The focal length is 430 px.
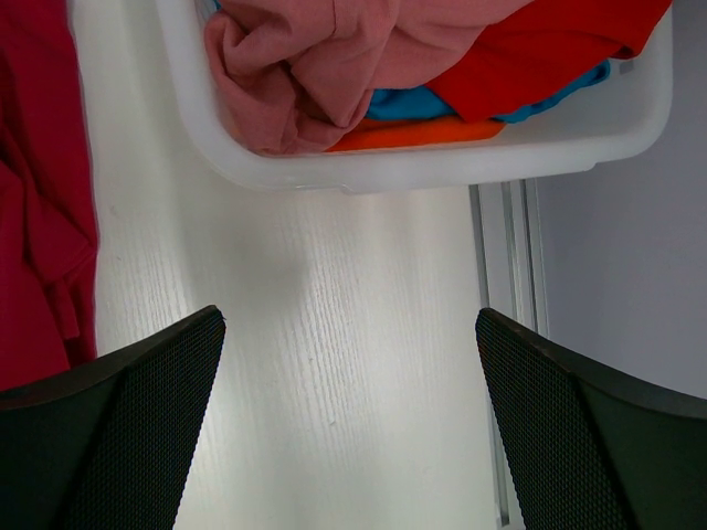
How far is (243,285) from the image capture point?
27.5 cm

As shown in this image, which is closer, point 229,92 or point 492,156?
point 229,92

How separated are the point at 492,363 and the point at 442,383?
19.7cm

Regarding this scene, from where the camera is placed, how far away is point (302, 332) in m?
0.289

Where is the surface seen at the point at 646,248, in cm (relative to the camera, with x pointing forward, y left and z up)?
(29.4, -20.0, 1.1)

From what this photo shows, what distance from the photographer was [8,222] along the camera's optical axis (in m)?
0.206

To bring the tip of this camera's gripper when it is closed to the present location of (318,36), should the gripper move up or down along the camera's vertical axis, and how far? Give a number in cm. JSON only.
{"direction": "up", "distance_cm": 10.0}

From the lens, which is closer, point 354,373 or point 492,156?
point 492,156

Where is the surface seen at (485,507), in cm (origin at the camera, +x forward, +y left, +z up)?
(34.5, -10.5, -19.5)

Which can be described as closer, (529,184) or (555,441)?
(555,441)

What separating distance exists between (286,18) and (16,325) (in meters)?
0.192

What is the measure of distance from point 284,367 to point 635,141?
24.9 centimetres

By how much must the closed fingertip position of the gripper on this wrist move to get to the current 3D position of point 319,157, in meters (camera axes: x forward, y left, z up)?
(0.036, 0.012, 0.064)

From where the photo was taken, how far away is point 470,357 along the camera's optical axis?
0.330 meters

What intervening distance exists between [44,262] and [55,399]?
0.186 meters

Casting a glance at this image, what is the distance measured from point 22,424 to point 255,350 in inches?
8.73

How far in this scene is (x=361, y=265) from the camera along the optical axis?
299 millimetres

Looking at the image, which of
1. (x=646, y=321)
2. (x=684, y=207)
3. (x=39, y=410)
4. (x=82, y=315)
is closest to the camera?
(x=39, y=410)

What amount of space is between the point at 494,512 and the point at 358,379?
0.170 metres

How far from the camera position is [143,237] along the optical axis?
256 millimetres

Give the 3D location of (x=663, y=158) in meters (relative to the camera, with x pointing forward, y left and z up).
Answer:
(0.274, -0.197, 0.068)

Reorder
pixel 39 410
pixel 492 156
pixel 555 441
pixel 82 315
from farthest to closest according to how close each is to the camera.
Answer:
pixel 82 315 > pixel 492 156 > pixel 555 441 > pixel 39 410

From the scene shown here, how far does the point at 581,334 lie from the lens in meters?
0.344

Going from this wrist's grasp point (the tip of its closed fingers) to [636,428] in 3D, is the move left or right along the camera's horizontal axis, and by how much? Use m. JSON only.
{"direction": "right", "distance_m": 0.047}

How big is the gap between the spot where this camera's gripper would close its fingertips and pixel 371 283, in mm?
153

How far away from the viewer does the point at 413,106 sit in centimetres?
22.1

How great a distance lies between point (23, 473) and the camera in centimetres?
6.3
